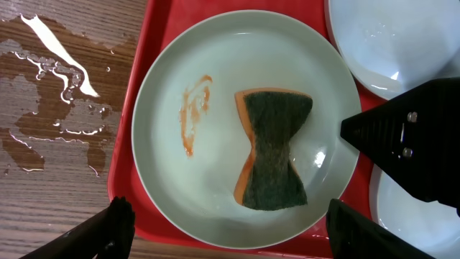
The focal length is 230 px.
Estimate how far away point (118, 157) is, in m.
0.17
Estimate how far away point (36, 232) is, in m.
0.18
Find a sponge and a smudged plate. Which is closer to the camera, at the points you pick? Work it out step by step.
Sponge: pixel (273, 150), depth ≈ 16.4 cm
Smudged plate: pixel (215, 179), depth ≈ 19.7 cm
Comparison: 16.4 < 19.7
Answer: sponge
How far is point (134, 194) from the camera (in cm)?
18.5
